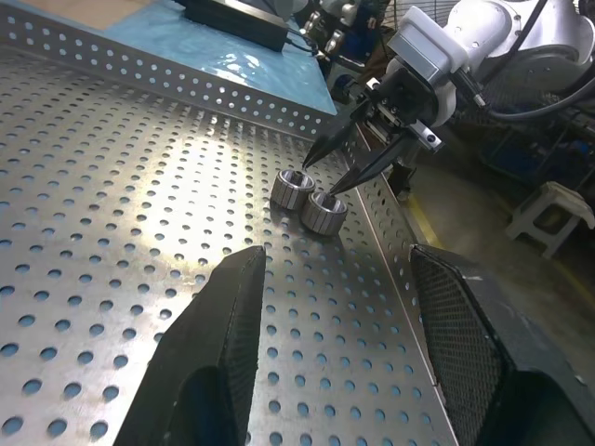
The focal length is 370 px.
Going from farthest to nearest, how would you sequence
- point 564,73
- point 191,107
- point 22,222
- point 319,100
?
1. point 319,100
2. point 191,107
3. point 564,73
4. point 22,222

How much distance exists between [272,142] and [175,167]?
139 millimetres

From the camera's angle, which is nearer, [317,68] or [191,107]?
[191,107]

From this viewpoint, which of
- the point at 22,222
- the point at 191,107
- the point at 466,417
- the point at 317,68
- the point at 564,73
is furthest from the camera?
the point at 317,68

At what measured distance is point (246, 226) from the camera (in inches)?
11.27

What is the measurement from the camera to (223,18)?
69.3 centimetres

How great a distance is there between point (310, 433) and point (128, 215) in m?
0.175

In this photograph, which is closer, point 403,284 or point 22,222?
point 22,222

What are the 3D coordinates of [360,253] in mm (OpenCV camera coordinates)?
(54, 24, 315)

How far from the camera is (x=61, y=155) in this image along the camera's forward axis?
10.43 inches

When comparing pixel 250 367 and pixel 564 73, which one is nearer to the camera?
pixel 250 367

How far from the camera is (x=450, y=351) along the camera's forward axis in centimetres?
7.8

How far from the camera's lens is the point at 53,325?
0.565 ft

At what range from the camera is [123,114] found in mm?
339

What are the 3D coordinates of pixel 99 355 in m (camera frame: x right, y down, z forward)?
(-0.092, 0.061, 0.170)

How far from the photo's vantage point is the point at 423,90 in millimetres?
276

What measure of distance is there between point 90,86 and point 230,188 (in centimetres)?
18.3

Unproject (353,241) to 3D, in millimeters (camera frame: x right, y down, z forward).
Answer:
(50, 14, 325)

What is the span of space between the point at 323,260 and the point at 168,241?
0.118 metres

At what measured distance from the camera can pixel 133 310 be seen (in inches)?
7.64

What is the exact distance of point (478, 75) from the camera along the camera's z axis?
1.024 feet

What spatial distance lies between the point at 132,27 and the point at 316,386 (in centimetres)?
56.5
